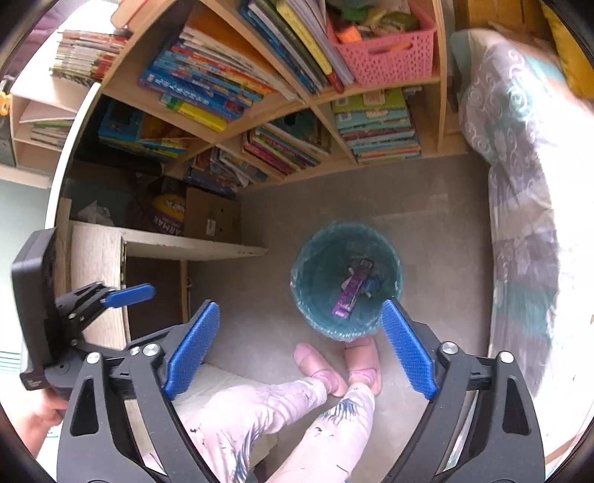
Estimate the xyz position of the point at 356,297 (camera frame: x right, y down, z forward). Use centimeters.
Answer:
(15.5, 15.0, 60.1)

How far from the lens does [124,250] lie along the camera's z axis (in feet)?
1.28

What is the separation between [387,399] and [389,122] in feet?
2.80

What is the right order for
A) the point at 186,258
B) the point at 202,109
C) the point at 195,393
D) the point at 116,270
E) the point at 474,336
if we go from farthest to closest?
the point at 186,258 > the point at 195,393 > the point at 474,336 > the point at 202,109 > the point at 116,270

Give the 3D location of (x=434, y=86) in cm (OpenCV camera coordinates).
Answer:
(30.6, -35.8, 36.0)

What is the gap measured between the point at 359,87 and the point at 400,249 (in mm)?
483

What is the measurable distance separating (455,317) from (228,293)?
896 millimetres

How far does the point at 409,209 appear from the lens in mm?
660

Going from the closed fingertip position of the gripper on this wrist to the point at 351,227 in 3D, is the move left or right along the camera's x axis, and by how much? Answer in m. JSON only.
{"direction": "right", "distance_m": 0.107}

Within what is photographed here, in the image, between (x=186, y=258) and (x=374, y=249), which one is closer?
(x=374, y=249)

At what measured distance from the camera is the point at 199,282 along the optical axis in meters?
1.07

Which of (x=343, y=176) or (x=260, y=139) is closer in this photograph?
(x=260, y=139)

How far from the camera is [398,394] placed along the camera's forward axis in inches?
23.12

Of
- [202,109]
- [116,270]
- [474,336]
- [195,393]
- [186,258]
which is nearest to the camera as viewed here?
[116,270]

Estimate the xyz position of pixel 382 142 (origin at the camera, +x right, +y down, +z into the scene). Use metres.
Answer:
(0.241, -0.295, 0.591)

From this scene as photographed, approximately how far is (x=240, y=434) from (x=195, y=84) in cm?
71.8

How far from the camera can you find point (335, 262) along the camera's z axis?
2.151 ft

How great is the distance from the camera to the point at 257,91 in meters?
0.46

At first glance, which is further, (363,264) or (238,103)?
(363,264)

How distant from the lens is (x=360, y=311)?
52.6 centimetres

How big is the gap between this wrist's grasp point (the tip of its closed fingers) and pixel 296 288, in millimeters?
383

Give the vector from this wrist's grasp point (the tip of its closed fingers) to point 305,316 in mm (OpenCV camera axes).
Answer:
(11, 126, 355)

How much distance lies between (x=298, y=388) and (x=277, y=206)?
25.75 inches

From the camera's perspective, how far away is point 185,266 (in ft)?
3.42

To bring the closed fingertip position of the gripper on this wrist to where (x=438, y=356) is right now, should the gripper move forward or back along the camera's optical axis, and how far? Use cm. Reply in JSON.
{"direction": "back", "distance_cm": 6.3}

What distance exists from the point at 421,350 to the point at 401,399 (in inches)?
29.93

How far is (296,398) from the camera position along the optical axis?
1.535 ft
